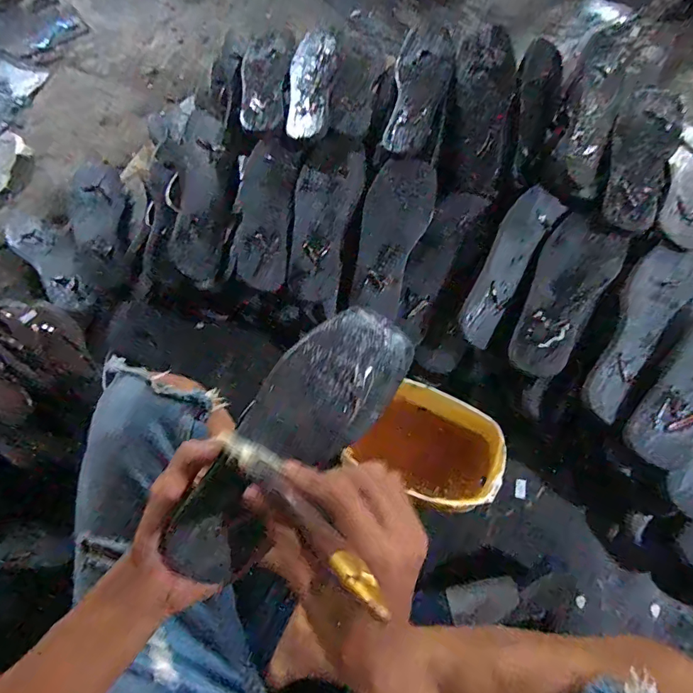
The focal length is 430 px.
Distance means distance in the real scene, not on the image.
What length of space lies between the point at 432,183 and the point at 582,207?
0.682 feet

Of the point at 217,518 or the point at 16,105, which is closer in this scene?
the point at 217,518

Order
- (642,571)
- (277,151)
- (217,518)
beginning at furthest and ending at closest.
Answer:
(277,151)
(642,571)
(217,518)

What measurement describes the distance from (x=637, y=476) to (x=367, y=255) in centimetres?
44.8

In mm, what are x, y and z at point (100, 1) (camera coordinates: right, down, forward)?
(-703, -985, 1232)

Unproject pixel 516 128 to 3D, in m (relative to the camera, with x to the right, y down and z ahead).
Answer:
(0.244, -0.313, 0.619)

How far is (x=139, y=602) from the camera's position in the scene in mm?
315

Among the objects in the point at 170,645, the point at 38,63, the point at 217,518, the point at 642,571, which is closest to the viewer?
the point at 217,518

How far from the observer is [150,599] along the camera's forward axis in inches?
12.37

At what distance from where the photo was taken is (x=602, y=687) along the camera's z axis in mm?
355

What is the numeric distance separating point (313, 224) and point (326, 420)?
381mm

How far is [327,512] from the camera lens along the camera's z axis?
0.25 meters

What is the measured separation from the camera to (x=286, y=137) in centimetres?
64.8

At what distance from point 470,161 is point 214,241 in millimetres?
392

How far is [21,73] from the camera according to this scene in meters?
1.06

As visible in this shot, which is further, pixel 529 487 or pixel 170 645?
pixel 529 487

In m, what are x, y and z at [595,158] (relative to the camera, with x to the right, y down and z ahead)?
(0.342, -0.258, 0.593)

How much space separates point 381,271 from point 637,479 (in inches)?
16.56

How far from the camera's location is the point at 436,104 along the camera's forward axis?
642mm

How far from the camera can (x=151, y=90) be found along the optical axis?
3.381 ft

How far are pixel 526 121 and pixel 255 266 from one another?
440mm

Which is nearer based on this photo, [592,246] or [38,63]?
[592,246]

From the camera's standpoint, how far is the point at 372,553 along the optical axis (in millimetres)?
243
